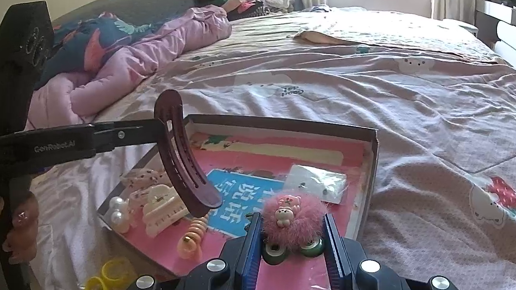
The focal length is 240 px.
Grasp planning: width of the pink fuzzy toy in cm? Round it.
Answer:
Approximately 3 centimeters.
How far does the camera sit from the pink bedspread at (138, 60) in cm? Round it.
Answer:
It's roughly 74 centimeters from the lens.
How far away does the pink fuzzy toy sit from the point where this was shot in cm? Round it.
Answer:
11 centimeters.
